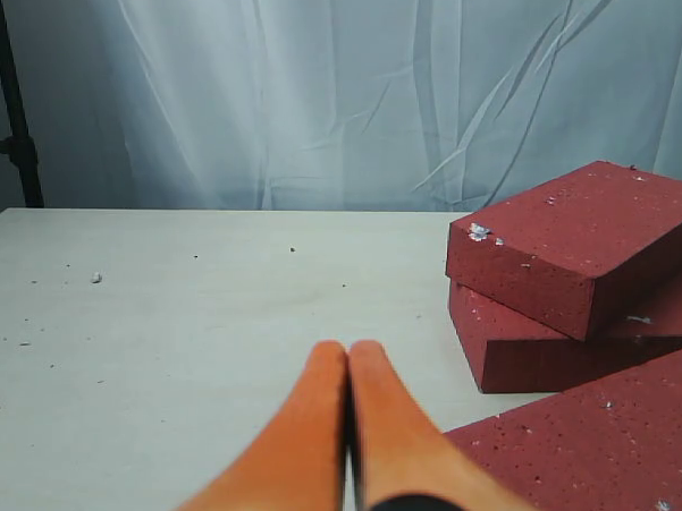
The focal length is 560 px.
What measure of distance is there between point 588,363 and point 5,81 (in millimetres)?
699

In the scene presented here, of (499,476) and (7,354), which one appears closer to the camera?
(499,476)

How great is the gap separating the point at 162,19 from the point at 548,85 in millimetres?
471

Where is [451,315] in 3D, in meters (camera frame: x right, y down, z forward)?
(0.095, 0.052, 0.486)

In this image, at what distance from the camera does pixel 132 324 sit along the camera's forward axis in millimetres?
482

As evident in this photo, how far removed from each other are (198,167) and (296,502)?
713 mm

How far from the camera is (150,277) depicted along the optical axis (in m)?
0.554

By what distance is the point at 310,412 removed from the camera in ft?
0.286

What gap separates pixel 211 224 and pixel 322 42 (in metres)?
0.256

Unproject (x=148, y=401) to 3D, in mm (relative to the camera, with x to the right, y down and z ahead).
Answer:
(-136, 103, 400)

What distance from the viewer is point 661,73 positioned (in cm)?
67.6

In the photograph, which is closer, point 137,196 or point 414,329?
point 414,329

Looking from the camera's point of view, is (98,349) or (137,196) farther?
(137,196)

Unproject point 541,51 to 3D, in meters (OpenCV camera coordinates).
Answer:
(0.240, -0.245, 0.666)

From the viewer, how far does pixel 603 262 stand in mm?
378

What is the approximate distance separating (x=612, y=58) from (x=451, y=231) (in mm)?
397

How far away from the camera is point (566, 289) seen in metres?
0.375

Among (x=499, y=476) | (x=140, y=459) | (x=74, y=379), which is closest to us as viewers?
(x=499, y=476)

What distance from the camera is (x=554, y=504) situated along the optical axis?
0.874 ft

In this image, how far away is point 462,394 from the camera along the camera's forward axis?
1.328 ft

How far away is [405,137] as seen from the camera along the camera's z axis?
0.715 m

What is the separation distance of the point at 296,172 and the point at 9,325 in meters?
0.380

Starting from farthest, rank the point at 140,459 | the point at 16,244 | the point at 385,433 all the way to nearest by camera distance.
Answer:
the point at 16,244 > the point at 140,459 > the point at 385,433
